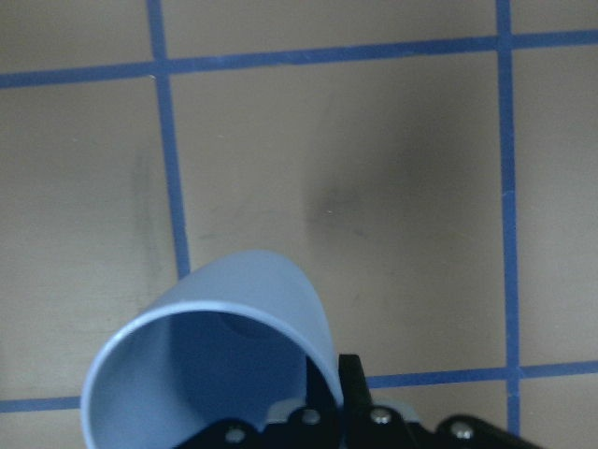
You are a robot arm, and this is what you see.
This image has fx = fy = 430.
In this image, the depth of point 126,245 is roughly thirty-one centimetres.
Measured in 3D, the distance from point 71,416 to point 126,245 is fourteen centimetres.
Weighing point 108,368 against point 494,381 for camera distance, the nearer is point 108,368.
